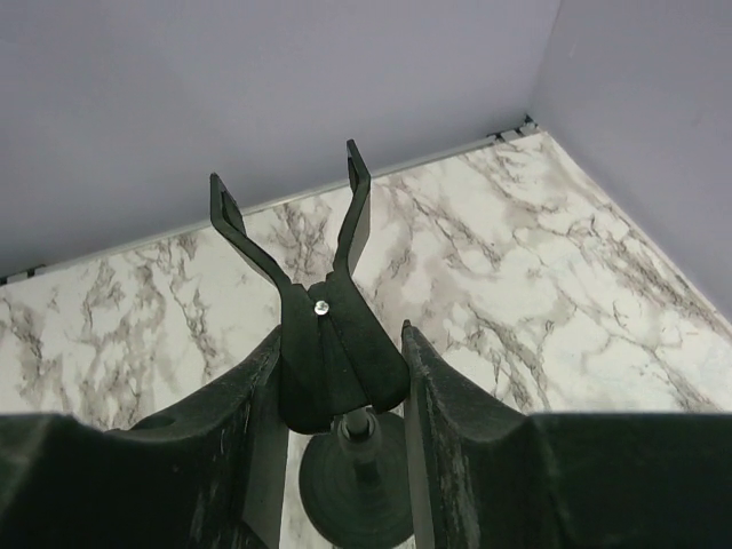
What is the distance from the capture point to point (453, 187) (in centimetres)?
54.3

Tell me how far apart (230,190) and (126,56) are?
18.5 cm

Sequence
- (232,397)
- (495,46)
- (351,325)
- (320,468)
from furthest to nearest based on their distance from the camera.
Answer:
(495,46)
(320,468)
(351,325)
(232,397)

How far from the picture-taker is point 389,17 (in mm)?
454

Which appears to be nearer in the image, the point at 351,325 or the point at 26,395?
the point at 351,325

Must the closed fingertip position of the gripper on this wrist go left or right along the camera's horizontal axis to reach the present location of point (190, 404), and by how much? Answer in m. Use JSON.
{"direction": "left", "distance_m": 0.028}

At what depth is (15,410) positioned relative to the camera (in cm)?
40.6

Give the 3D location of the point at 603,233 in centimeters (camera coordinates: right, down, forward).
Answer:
(26.2, -4.8, 49.9)

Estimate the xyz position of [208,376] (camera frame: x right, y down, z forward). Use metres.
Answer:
(-0.150, 0.093, 0.418)

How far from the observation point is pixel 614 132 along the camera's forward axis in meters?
0.503

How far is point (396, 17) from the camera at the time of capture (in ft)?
1.497

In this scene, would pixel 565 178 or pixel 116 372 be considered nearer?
pixel 116 372

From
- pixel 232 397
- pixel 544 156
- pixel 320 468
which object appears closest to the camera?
pixel 232 397

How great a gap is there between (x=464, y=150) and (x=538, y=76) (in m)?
0.136

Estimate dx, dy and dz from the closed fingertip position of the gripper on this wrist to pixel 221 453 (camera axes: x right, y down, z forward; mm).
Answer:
(-16, 6, -83)

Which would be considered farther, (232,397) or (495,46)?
(495,46)

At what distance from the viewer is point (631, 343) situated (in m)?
0.426

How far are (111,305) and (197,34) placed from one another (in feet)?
0.919

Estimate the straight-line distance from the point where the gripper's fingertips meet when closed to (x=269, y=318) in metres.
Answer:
0.316

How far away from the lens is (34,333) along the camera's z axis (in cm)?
44.8

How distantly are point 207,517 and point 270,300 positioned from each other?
1.337ft

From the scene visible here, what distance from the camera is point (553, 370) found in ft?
1.355

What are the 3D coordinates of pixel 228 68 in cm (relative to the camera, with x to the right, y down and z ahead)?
(-13.8, -20.4, 43.5)

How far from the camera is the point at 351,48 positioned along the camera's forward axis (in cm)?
46.5

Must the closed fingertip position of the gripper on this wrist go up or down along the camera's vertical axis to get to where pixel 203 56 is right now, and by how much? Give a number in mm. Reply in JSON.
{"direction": "up", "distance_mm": 227}

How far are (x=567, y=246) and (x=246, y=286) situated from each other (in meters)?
0.350

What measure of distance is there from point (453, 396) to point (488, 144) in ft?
1.885
